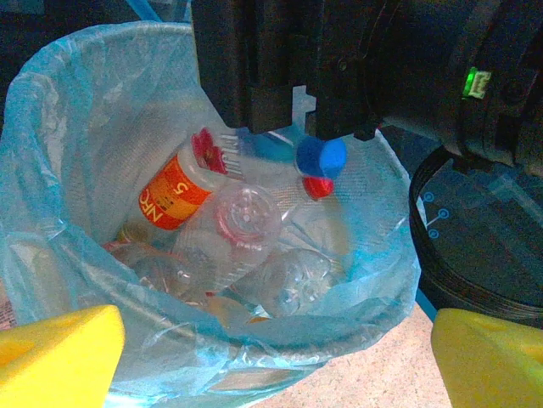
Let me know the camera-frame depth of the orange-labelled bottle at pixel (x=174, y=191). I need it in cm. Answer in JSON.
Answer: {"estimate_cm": 32.6}
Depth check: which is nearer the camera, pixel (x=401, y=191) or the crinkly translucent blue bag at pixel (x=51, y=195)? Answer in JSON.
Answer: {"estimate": "crinkly translucent blue bag at pixel (x=51, y=195)"}
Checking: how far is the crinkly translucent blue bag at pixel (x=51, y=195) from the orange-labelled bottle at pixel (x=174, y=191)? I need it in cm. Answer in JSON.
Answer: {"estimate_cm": 19.0}
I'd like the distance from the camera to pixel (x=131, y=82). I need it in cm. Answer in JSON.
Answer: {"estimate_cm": 24.9}
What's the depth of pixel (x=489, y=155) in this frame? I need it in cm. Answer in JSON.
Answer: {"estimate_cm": 10.7}
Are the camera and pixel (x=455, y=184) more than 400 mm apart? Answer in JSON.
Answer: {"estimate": true}
